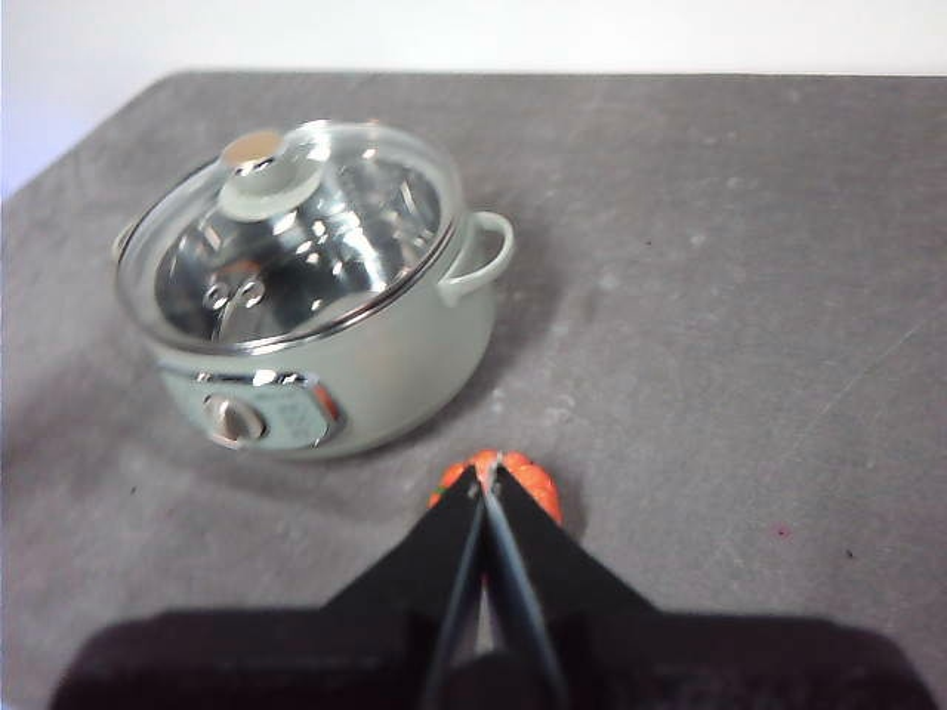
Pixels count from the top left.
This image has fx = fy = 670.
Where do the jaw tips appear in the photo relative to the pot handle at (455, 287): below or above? Below
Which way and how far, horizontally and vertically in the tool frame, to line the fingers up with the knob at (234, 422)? 154 millimeters to the left; 117 millimeters down
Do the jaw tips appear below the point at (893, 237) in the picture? Yes
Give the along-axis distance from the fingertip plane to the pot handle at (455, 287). About 286 millimeters
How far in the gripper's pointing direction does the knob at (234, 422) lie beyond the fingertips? About 254 millimeters
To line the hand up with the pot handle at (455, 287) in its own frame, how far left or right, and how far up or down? 18 millimeters to the left; 40 millimeters down
